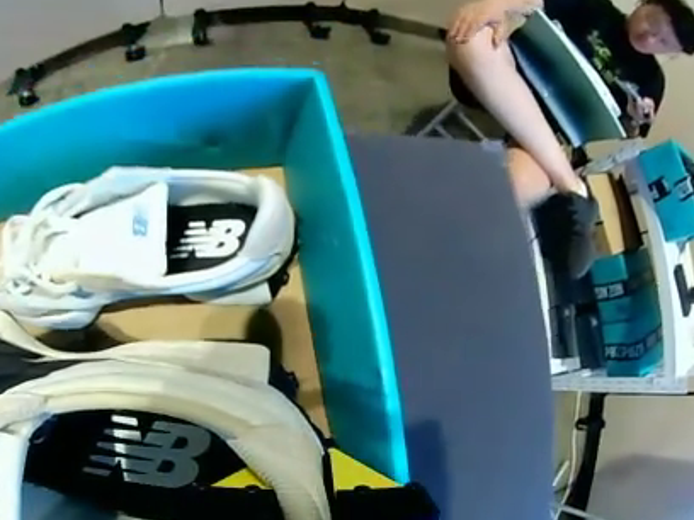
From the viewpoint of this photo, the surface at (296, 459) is 8.3 cm away.
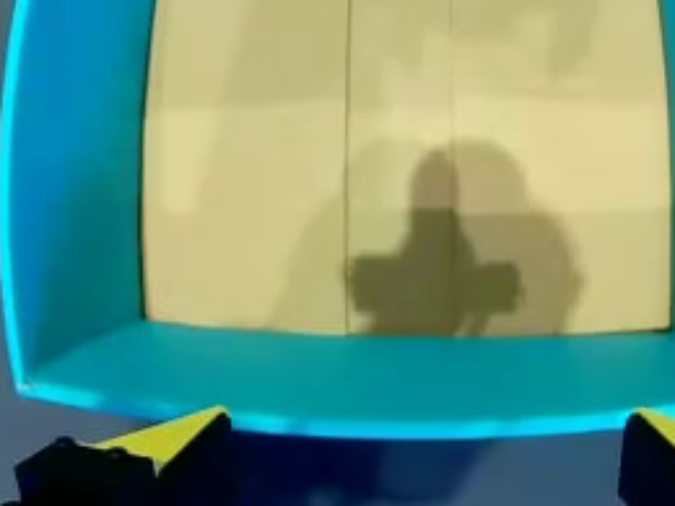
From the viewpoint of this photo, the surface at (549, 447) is 33.7 cm away.
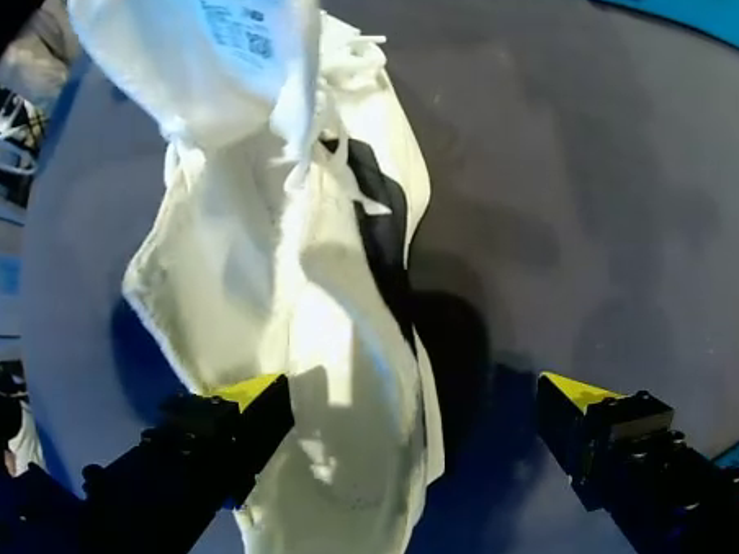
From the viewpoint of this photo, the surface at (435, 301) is 18.3 cm away.
